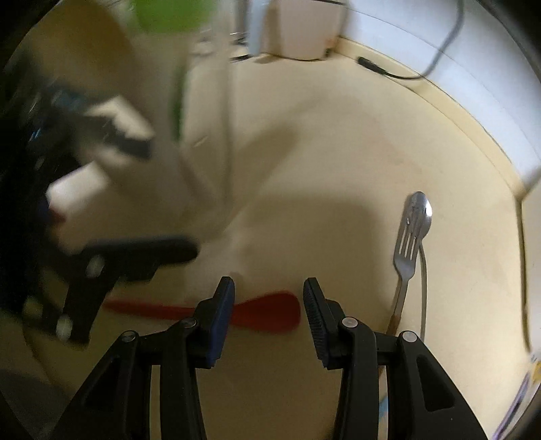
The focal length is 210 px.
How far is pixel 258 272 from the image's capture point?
0.11 m

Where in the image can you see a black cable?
(372, 65)

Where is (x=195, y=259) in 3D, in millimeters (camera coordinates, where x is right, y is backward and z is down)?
(-41, -112, 16)

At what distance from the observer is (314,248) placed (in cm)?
11.8

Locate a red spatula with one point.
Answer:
(267, 310)

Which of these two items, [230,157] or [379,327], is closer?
[379,327]

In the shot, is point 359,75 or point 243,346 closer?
point 243,346

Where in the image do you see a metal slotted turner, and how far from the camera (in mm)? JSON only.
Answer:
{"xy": [409, 240], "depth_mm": 122}

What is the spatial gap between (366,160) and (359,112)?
77 mm

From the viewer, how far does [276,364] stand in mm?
91

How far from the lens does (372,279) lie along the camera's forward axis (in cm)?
11.1

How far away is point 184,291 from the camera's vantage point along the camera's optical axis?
105 millimetres

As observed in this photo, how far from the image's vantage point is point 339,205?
0.429 feet

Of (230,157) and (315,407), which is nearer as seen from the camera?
(315,407)

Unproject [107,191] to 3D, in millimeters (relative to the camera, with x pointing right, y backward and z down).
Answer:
(-131, -131, -32)

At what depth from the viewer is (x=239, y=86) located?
0.629 ft

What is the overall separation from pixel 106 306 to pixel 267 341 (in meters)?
0.11

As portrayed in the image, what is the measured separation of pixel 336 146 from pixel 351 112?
0.07m

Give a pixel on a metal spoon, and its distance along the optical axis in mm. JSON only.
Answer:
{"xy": [423, 267], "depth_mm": 114}

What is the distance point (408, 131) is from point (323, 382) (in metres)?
0.25

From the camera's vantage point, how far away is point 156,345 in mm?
62
